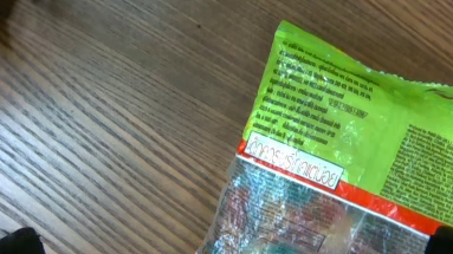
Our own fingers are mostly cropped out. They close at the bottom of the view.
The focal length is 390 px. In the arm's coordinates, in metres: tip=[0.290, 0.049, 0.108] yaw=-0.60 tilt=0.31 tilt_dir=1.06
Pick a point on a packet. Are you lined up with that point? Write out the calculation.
Packet: pixel (376, 152)
Spot straight below the gripper: (243, 149)
Offset right in the image ~ 0.066 m
Offset up in the image ~ 0.001 m
Image right, in the arm's axes = (cos(yaw), sin(yaw)) = (cos(-0.60), sin(-0.60)) = (0.825, -0.565)
Image up, in the arm's axes = (-sin(yaw), cos(yaw)) = (0.565, 0.825)
Move = offset right * image right + offset up * image up = 0.066 * (0.825, -0.565) + 0.001 * (0.565, 0.825) = (0.055, -0.036) m
New position = tip + move = (0.290, 0.049) + (0.055, -0.036) = (0.345, 0.013) m
Distance to move = sqrt(0.055**2 + (-0.036)**2) = 0.066 m
Lined up (within 0.02 m)? 0.066 >= 0.02, so no
